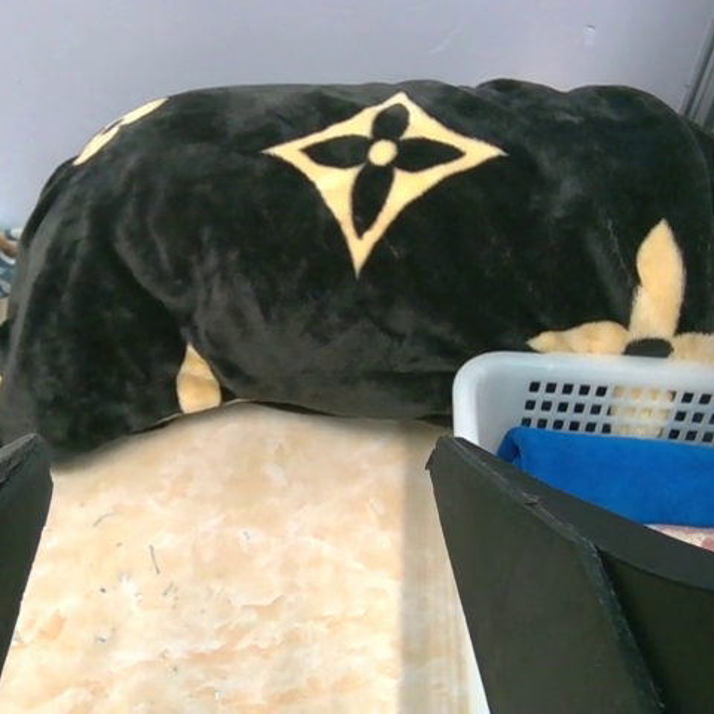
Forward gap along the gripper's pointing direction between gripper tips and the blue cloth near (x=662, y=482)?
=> Looks like 10.6 cm.
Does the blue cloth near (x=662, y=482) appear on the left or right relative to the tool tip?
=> Hmm, right.
